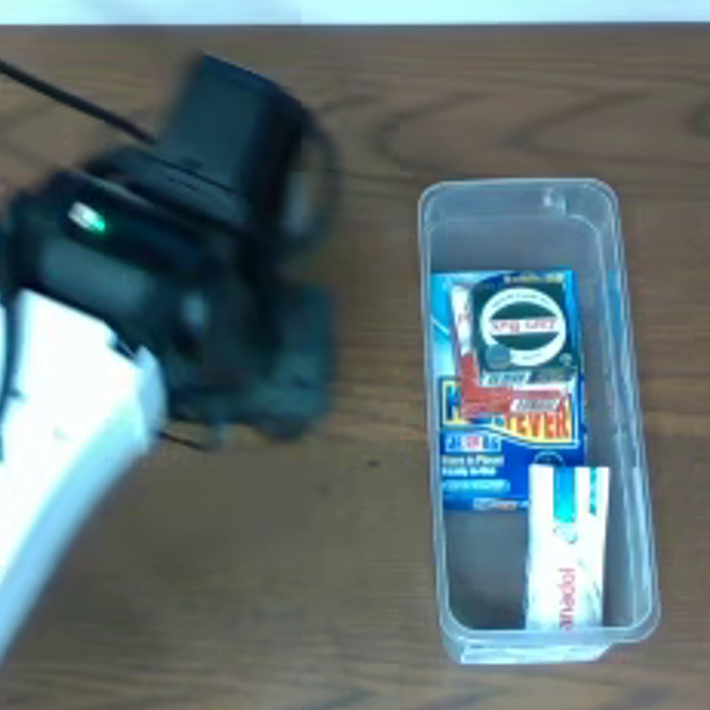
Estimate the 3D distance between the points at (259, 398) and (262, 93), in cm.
16.2
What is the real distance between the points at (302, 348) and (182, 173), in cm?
13.4
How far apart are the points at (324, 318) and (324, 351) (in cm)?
1.6
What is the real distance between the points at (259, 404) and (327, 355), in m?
0.040
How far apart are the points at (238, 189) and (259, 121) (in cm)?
2.8
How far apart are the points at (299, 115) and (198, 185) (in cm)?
5.8
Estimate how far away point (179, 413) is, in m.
0.687
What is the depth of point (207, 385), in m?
0.625
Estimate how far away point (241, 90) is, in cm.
55.6
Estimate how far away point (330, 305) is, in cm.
66.9
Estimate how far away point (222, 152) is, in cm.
55.7
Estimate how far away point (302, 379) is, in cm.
67.0
